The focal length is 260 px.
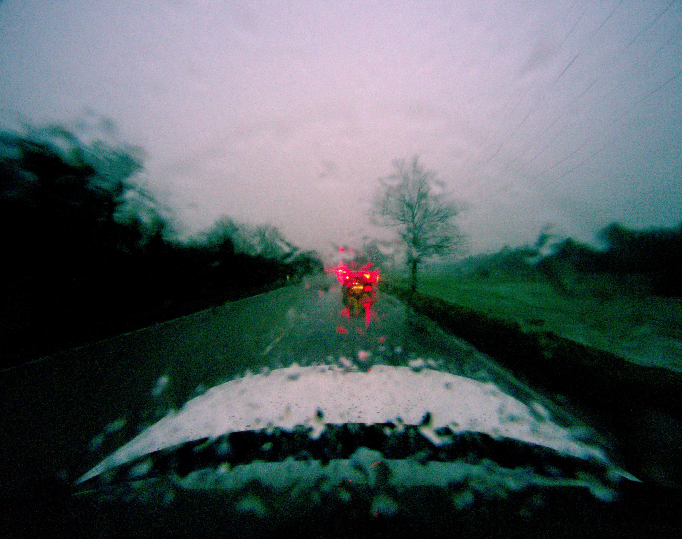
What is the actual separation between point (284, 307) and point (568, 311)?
3088 centimetres

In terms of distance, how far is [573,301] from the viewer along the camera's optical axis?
34.5 meters

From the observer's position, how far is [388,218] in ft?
83.3

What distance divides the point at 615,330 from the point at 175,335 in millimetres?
26259

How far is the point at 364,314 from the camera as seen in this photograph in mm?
13727

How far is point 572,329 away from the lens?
1869 centimetres

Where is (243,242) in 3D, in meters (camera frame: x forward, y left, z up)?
(30.02, 12.05, 2.92)

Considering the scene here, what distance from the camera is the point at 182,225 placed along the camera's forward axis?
1700cm

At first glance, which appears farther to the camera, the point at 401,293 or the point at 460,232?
the point at 460,232

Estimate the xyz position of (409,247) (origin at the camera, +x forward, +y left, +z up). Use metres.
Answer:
(27.08, -6.75, 2.15)

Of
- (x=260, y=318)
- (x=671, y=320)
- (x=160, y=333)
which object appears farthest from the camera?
(x=671, y=320)

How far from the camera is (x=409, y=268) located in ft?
88.0

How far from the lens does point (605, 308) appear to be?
28624mm

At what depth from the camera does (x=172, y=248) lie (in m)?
15.5

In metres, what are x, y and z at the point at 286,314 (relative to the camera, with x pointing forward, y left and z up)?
(8.75, 2.02, -1.57)

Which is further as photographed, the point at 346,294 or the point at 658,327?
the point at 658,327

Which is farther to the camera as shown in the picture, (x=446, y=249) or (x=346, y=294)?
(x=446, y=249)

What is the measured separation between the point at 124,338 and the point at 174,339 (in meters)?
1.48

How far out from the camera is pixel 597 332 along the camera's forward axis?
17.9 meters

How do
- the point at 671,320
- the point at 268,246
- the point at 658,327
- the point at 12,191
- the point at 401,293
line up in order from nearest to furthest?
the point at 12,191 < the point at 401,293 < the point at 658,327 < the point at 671,320 < the point at 268,246

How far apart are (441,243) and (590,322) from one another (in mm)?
13354

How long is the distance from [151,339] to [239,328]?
1857mm

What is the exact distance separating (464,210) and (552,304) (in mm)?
19803
